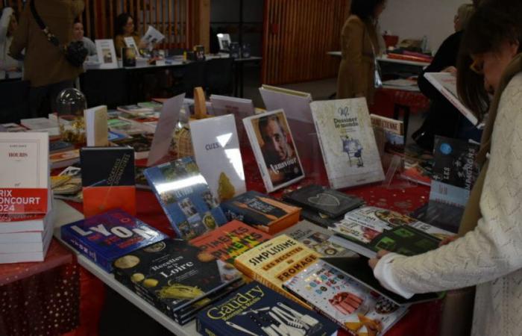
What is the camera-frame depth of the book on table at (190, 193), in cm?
139.6
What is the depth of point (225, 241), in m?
1.321
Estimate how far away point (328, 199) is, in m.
1.608
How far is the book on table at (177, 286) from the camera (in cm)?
110.1
